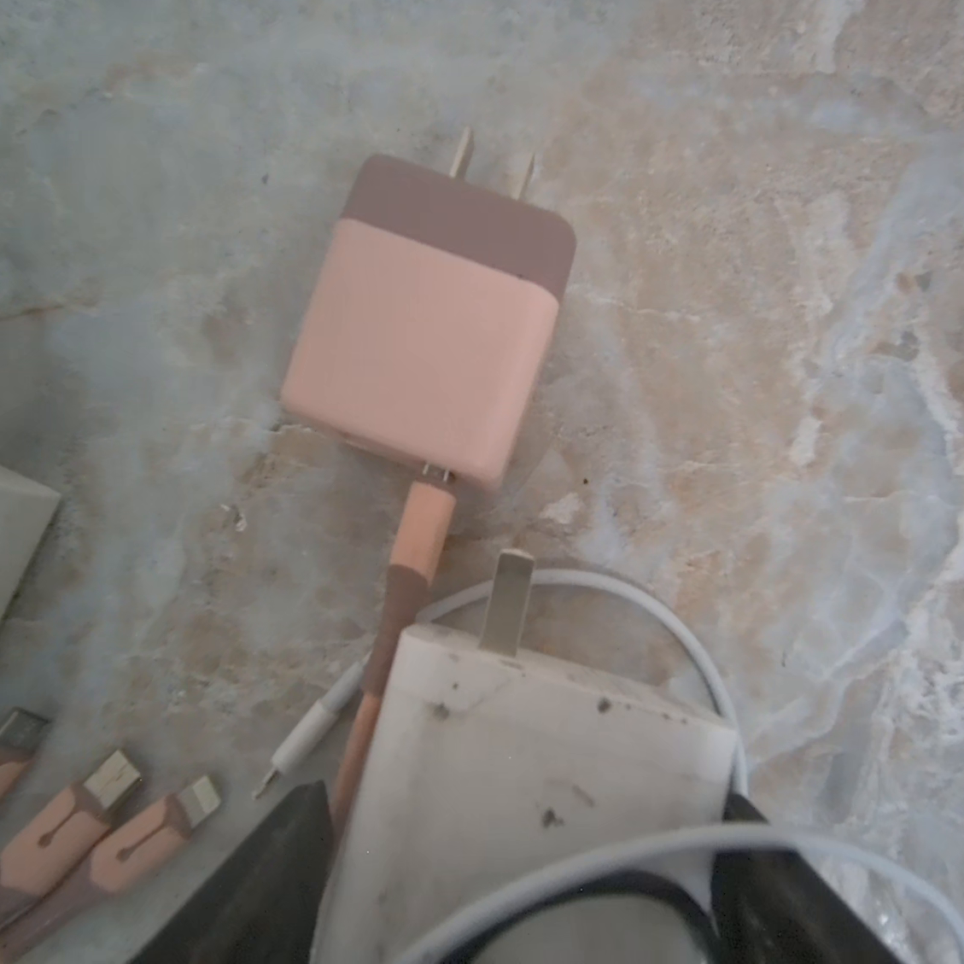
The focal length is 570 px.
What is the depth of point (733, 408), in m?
0.124
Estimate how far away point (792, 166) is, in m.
0.133
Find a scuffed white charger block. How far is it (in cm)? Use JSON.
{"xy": [548, 756], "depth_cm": 8.2}
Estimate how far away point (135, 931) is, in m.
0.106
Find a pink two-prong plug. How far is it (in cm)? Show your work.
Pixel: (424, 330)
Opposite edges: (318, 280), (542, 360)
Apparent size = √((542 - 318)² + (360 - 280)²) = 238 px
Real size ≈ 4.0 cm
Depth = focal length × real size / apparent size = 570 × 4.0 / 238 = 9.6 cm
